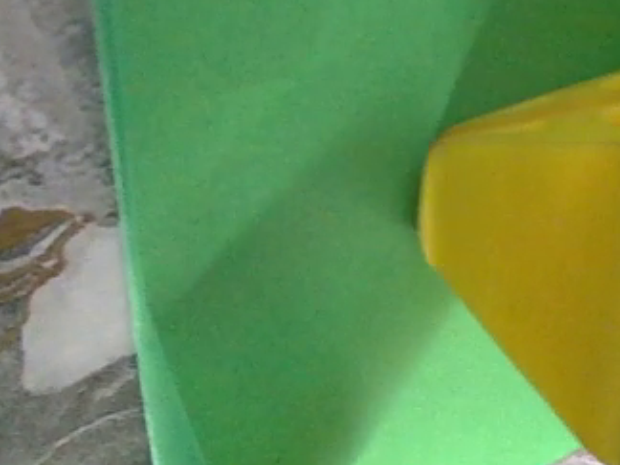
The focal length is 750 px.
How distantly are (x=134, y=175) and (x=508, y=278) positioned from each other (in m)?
0.041

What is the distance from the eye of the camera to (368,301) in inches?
3.88

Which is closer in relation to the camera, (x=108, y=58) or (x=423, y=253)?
(x=108, y=58)

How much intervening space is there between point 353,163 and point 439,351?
0.114 ft

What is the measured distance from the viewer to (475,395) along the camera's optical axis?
0.385 feet

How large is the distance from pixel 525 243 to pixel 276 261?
0.029m

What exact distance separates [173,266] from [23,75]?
0.081 ft

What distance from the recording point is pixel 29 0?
0.220ft

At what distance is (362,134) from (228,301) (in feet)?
0.082

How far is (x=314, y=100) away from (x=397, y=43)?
1.2cm

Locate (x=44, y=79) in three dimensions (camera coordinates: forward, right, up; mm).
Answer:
(70, -24, 14)

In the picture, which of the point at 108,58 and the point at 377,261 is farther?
the point at 377,261

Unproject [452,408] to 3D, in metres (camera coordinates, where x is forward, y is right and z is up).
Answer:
(0.115, 0.022, -0.027)

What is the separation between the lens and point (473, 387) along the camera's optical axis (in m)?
0.116

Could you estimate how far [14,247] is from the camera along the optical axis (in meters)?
0.074

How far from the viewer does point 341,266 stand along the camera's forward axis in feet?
0.310

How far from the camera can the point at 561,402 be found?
0.249 ft

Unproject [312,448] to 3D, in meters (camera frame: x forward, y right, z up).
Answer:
(0.102, 0.001, -0.029)

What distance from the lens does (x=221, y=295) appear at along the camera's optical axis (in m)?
0.087

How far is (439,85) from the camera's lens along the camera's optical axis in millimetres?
92
